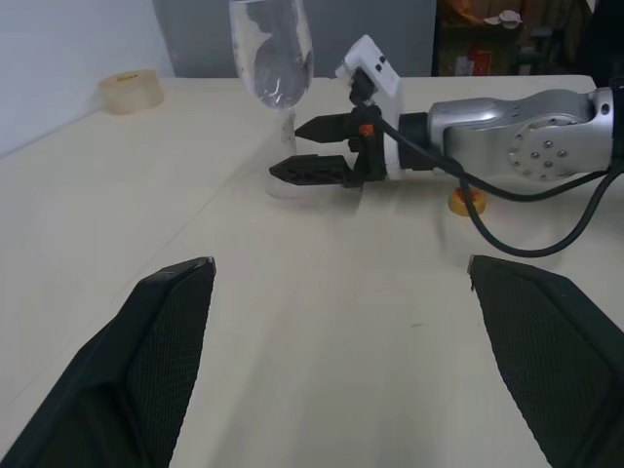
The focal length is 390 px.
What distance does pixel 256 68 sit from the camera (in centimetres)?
32.1

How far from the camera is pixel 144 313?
6.8cm

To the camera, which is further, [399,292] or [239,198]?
[239,198]

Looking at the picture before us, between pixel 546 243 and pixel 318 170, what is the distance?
0.187 metres

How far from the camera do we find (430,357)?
23.0 centimetres

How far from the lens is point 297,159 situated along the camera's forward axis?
13.28 inches

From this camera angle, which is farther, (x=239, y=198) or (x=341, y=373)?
(x=239, y=198)

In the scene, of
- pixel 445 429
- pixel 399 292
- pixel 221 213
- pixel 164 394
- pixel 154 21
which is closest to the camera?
pixel 164 394

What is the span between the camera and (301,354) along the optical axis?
241 millimetres

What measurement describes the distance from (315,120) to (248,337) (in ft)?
0.685

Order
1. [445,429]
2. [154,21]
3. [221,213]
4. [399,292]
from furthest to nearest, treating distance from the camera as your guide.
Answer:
[154,21] > [221,213] > [399,292] > [445,429]

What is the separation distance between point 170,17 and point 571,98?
813 millimetres

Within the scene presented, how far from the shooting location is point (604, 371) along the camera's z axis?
59mm

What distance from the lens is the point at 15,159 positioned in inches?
21.31

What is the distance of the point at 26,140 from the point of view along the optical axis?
57.2 centimetres

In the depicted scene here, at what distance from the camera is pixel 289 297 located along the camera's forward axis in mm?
279

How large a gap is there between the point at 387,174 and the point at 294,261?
0.107m

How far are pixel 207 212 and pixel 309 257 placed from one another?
0.429 ft

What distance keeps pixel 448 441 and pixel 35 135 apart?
680 millimetres

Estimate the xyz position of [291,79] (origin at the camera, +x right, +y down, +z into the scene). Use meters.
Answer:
(-0.018, -0.134, 0.327)

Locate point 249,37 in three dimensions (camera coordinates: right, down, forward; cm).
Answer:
(-5.0, -15.9, 30.4)

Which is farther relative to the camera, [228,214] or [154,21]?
[154,21]

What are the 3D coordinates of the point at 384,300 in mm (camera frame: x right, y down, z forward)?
(50, 45, 268)
